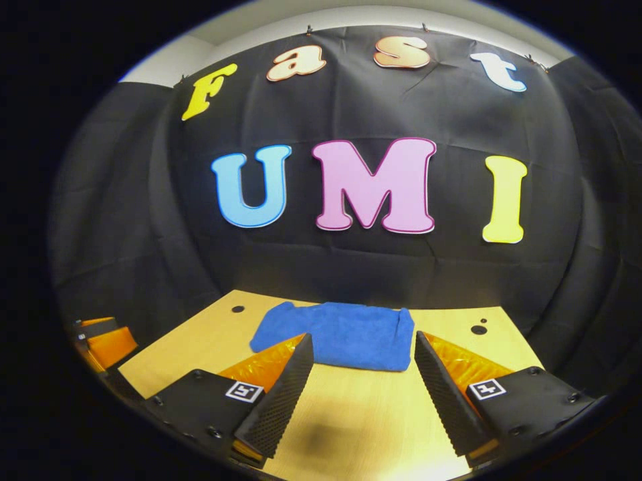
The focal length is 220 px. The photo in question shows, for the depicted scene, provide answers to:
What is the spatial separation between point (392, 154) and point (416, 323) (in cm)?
59.7

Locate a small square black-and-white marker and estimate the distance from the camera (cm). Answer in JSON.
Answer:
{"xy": [243, 391], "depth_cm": 6.3}

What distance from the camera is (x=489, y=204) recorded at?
1.611 feet

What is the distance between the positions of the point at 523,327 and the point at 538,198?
634 millimetres

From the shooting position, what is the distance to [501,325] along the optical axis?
0.448m

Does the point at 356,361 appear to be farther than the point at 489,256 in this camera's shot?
No

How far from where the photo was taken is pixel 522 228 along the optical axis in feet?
1.505

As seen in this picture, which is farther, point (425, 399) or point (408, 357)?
point (408, 357)

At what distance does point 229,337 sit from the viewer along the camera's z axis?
22.97 inches

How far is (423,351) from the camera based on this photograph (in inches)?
4.18

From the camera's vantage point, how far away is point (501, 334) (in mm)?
407

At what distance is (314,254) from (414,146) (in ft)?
1.636

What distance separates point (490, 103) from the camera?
0.401m

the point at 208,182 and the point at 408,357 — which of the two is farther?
the point at 208,182

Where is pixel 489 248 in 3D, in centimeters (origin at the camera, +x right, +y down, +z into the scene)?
(51.6, 2.4, 51.4)

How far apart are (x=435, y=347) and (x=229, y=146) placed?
858 mm

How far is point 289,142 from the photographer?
0.620 metres

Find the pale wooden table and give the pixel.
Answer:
(360,427)

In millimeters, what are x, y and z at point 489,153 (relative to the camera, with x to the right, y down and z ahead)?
(498, -319, 456)
